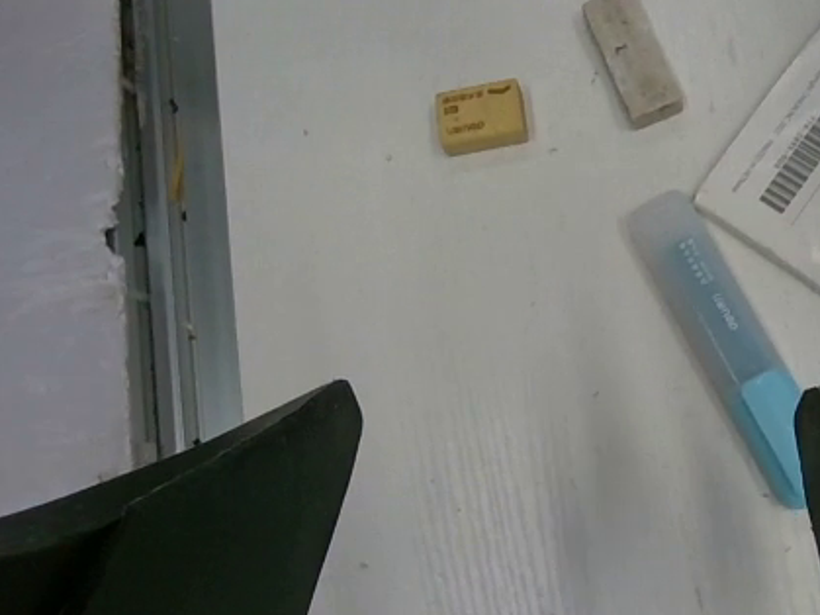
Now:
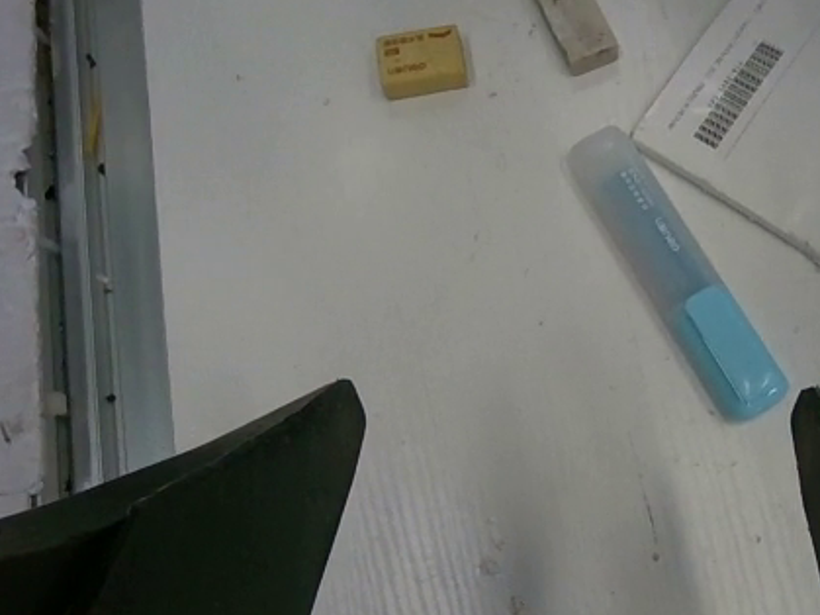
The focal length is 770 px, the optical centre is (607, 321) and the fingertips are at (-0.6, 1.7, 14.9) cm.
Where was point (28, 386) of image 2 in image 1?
[121, 440]
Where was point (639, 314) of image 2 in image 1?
[695, 391]
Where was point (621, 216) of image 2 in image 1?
[680, 288]
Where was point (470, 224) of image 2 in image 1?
[528, 290]
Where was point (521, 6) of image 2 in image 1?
[584, 54]
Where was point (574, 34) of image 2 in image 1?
[636, 88]
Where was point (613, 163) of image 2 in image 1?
[673, 231]
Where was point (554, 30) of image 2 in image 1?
[617, 82]
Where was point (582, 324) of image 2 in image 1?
[637, 398]
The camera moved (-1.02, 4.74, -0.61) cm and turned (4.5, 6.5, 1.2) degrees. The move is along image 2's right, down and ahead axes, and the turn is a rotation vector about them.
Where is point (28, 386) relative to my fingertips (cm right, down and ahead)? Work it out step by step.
In image 1: (121, 440)
Lens distortion: small
Corrected for the turn = (121, 440) rotated by (-4.5, -6.5, -1.2) degrees = (-17, 528)
Shift in y = 528 − 386 = 142 px
Pixels from centre = 528 − 321 = 207 px
Depth = (focal length × move down − pixels from centre × move ahead) / shift = (770 × 4.74 − 207 × (-0.61)) / 142 = (3649.8 − (-126.27)) / 142 = 3776.07 / 142 = 26.6 cm
Right of the camera ≈ -20.3 cm
Down from the camera ≈ 2.3 cm
From the fingertips = (right, down, depth) − fingertips = (-20.3, 2.3, 26.6) − (-0.6, 1.7, 14.9) = (-19.7, 0.6, 11.7) cm
Would the fingertips close on that exact spot? no
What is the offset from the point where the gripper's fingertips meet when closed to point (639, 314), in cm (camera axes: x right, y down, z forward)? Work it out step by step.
In image 1: (695, 391)
Lens distortion: small
Corrected for the turn = (695, 391) rotated by (-4.5, -6.5, -1.2) degrees = (610, 451)
Shift in y = 451 − 314 = 137 px
Pixels from centre = 451 − 321 = 130 px
Depth = (focal length × move down − pixels from centre × move ahead) / shift = (770 × 4.74 − 130 × (-0.61)) / 137 = (3649.8 − (-79.3)) / 137 = 3729.1 / 137 = 27.2 cm
Right of the camera = (x − centre x) × depth / focal length = (639 − 607) × 27.2 / 770 = 1.1 cm
Down from the camera = (y − centre y) × depth / focal length = (314 − 321) × 27.2 / 770 = -0.2 cm
From the fingertips = (right, down, depth) − fingertips = (1.1, -0.2, 27.2) − (-0.6, 1.7, 14.9) = (1.7, -1.9, 12.3) cm
Would the fingertips close on that exact spot? no
